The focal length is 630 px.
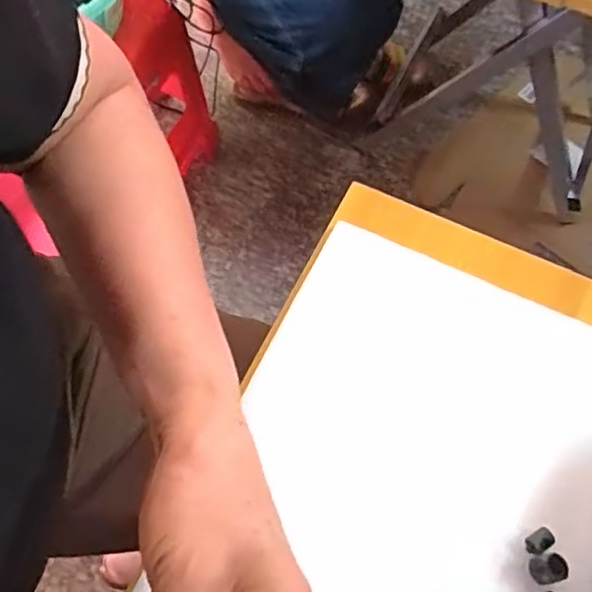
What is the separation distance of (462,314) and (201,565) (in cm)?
24.3

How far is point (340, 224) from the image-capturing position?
1.365 ft

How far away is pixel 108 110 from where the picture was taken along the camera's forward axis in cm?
32.3

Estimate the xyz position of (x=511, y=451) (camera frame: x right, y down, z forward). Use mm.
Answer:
(119, 87, 358)

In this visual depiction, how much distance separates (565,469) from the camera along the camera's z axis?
1.131 ft

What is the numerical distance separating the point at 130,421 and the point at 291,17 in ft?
1.692

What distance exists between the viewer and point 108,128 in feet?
1.041

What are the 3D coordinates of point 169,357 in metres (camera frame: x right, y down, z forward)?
(-0.055, 0.026, 0.267)

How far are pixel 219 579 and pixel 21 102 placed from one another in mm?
186

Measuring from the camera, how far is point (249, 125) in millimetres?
1111

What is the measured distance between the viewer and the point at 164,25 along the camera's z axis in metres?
0.946

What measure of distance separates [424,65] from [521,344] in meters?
0.962

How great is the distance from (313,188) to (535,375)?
72.5 cm

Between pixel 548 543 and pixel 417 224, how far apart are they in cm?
20.9

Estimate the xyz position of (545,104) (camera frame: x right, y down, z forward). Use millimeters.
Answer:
(400, -311, 1040)

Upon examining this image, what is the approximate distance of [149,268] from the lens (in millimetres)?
292

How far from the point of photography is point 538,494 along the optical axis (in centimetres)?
34.2

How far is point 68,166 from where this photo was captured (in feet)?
1.014
